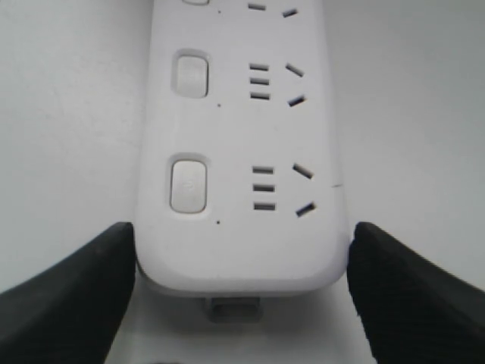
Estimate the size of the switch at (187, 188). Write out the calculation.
Actual size ≈ 1.5 cm
Edge pixels: (187, 212), (189, 161)
Apparent size = √((189 − 187)² + (212 − 161)²) = 51 px
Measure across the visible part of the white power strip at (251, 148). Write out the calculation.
Actual size ≈ 6.0 cm
Edge pixels: (143, 148), (336, 148)
Apparent size = 336 − 143 = 193 px
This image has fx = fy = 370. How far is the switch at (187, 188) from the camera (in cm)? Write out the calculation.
Depth = focal length × actual size / apparent size = 370 × 1.5 / 51 = 10.9 cm
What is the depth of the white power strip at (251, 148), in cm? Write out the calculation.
Depth = focal length × actual size / apparent size = 370 × 6.0 / 193 = 11.5 cm
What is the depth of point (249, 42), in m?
0.13
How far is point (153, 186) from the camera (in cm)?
10.6
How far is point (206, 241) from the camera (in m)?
0.10
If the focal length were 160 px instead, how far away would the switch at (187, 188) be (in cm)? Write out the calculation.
Depth = focal length × actual size / apparent size = 160 × 1.5 / 51 = 4.7 cm
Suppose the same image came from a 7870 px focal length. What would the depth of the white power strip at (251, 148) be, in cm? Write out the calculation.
Depth = focal length × actual size / apparent size = 7870 × 6.0 / 193 = 244.7 cm
